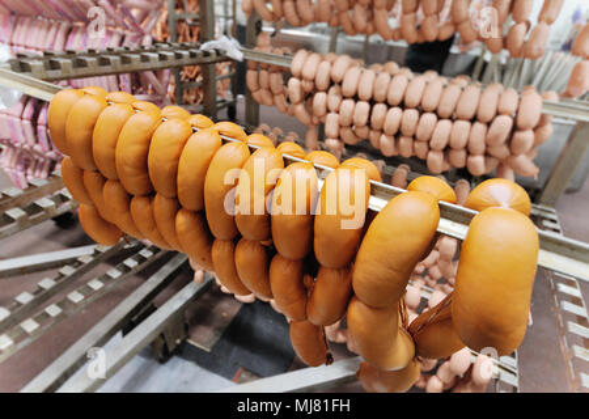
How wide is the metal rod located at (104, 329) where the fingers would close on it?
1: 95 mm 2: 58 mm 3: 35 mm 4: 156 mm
3
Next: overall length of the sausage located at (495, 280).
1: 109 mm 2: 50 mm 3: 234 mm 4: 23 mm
1
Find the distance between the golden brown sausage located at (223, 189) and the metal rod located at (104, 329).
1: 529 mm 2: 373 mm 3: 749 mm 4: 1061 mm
1
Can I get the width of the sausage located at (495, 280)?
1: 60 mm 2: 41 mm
1
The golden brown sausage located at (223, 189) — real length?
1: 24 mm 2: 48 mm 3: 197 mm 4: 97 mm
4
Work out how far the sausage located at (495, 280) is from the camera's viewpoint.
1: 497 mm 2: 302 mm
2
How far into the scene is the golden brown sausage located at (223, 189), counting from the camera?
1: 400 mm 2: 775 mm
1
